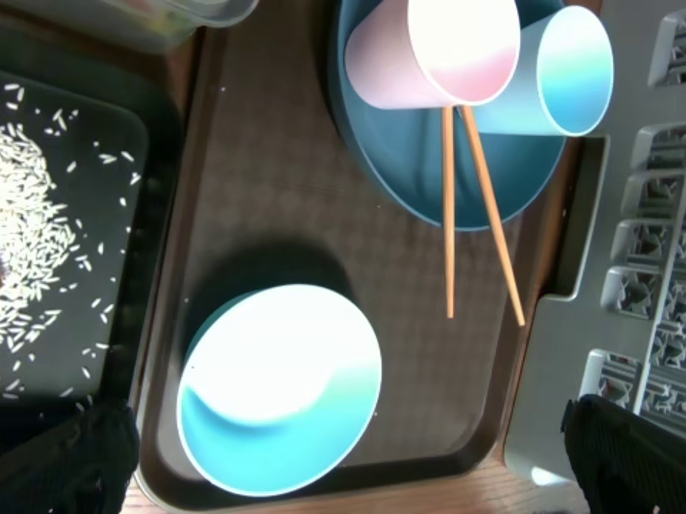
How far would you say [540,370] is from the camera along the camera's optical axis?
413 millimetres

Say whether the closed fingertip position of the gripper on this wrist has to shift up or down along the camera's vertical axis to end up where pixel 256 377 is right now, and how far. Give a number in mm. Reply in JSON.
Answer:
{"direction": "down", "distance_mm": 41}

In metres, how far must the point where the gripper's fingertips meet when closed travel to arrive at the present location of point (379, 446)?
0.281

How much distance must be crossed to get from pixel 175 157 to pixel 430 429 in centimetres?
28.4

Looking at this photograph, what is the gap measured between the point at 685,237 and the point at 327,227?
457mm

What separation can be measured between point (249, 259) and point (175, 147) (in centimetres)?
7.8

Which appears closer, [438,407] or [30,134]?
[30,134]

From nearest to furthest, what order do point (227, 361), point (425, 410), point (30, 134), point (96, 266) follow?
point (30, 134) → point (96, 266) → point (227, 361) → point (425, 410)

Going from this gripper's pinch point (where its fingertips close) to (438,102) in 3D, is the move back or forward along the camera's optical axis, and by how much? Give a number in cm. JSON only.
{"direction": "forward", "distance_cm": 14.8}

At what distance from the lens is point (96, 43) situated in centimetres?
22.8

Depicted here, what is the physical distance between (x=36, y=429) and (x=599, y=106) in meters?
0.380

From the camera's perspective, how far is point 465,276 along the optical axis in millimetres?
373

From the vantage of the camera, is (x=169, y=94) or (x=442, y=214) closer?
(x=169, y=94)

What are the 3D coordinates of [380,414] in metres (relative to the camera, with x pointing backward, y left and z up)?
(-0.349, -0.028, -0.119)

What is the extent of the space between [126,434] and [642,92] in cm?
44.7

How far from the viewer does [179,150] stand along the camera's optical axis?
0.779 feet

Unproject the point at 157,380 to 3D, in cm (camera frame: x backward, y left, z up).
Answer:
(-26.1, 10.4, -6.9)

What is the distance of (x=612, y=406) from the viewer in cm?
8.4

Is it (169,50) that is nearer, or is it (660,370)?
(169,50)

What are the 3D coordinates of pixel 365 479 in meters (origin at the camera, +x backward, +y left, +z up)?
(-0.343, -0.016, -0.165)

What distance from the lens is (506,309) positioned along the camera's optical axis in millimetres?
402

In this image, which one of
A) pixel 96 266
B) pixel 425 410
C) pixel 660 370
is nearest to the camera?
pixel 96 266

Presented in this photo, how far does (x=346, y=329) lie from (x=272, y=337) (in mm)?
48

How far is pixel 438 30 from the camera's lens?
0.258 meters

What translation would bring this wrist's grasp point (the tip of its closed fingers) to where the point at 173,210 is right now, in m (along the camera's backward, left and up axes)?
(-0.146, 0.088, 0.058)

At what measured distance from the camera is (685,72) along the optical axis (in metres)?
0.360

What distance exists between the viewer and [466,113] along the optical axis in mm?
310
